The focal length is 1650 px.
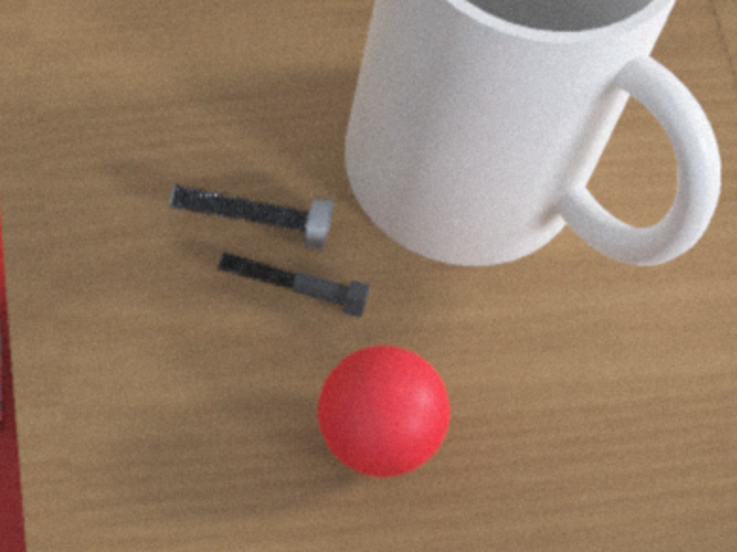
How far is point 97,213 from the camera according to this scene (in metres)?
0.460

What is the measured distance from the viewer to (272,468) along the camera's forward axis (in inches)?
17.01

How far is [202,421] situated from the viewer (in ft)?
1.429

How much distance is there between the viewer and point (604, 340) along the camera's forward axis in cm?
46.2

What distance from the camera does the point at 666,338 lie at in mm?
465
